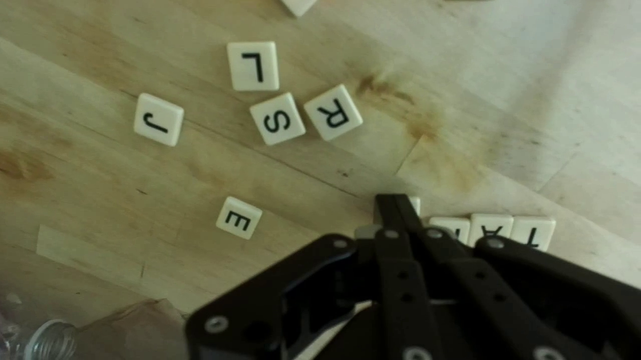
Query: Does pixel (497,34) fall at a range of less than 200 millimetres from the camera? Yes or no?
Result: Yes.
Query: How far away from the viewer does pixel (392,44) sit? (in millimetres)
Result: 141
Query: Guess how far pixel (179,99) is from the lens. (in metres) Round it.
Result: 0.16
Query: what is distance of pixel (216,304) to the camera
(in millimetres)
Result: 92
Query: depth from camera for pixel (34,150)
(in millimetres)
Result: 177
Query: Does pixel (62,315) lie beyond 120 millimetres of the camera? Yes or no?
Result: Yes.
